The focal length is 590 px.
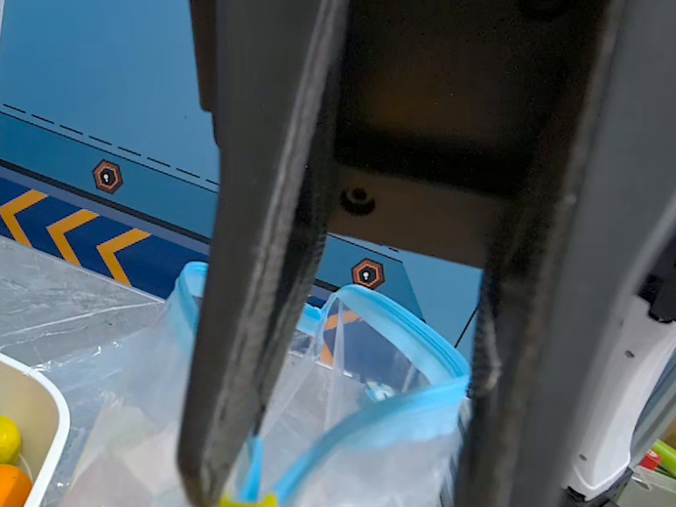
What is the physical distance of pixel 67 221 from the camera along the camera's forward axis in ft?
2.684

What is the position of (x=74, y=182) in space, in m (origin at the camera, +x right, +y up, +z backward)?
(-0.385, 0.099, -0.799)

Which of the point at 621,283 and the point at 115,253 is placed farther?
the point at 115,253

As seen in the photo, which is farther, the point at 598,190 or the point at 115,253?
the point at 115,253

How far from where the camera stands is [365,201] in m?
0.137

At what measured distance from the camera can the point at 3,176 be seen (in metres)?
0.792

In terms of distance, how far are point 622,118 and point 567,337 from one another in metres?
0.026

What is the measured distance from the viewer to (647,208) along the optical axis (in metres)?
0.077

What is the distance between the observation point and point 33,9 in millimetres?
724

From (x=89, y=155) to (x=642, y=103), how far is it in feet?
2.680

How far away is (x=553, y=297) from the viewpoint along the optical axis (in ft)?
0.244

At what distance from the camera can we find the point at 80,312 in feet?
2.214

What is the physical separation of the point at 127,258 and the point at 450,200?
31.02 inches

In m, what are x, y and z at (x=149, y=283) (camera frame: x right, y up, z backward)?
(-0.288, -0.043, -0.852)

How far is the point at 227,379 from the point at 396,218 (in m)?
0.072

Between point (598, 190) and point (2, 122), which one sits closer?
point (598, 190)

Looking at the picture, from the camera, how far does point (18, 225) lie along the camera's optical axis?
0.820 m
